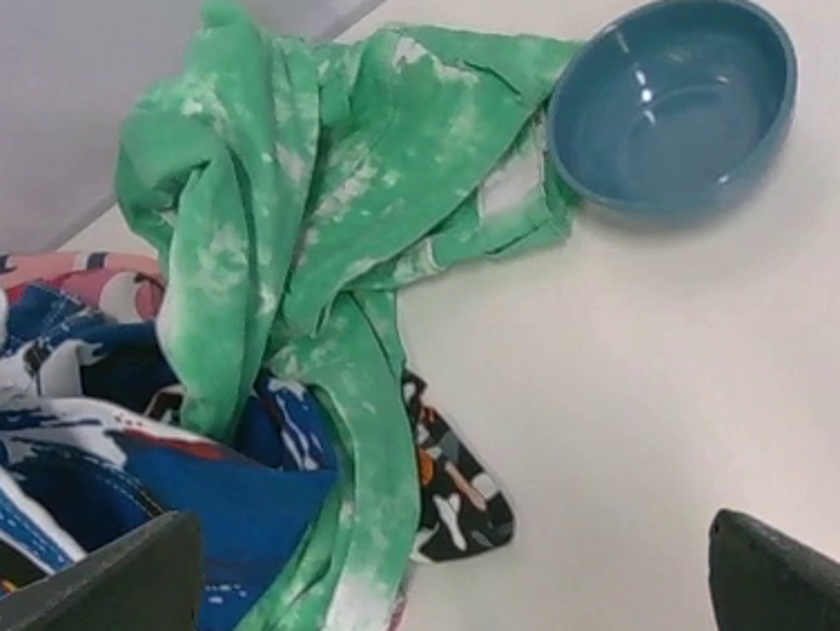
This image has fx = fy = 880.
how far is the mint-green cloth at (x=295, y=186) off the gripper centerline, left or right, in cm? Best guess: 8.9 centimetres to the left.
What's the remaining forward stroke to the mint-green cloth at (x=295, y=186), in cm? Around 32.7 centimetres forward.
